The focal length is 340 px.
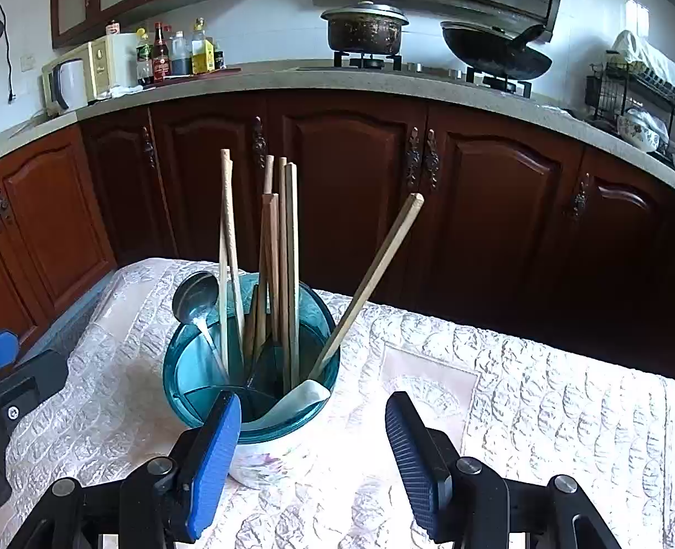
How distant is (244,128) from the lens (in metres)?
0.84

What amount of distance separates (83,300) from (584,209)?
1762 mm

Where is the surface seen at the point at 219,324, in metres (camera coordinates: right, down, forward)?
(-0.090, 0.038, 0.249)

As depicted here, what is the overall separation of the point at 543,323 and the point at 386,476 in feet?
2.94

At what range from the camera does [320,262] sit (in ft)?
3.38

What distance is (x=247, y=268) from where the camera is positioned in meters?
1.11

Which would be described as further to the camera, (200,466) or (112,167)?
(112,167)

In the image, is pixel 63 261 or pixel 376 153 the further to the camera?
pixel 63 261

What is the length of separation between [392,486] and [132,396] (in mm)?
277

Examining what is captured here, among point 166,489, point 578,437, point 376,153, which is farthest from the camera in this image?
point 376,153

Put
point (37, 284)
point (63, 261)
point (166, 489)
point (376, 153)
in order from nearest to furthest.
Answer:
point (166, 489)
point (376, 153)
point (37, 284)
point (63, 261)

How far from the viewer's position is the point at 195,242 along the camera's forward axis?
3.646ft

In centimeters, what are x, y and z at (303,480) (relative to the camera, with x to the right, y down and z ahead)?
(-2.7, 17.4, 25.2)

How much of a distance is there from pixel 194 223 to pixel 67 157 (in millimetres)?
589

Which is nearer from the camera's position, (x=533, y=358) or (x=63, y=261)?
(x=533, y=358)

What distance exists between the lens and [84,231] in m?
1.08

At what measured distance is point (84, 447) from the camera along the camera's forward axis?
0.24m

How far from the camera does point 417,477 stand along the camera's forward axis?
0.242ft

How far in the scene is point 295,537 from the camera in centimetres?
20.9

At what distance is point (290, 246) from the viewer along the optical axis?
24.0cm

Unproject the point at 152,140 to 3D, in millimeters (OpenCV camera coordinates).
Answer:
(-571, -444, 916)

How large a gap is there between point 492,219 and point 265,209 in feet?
2.43

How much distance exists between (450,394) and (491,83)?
3.140 feet
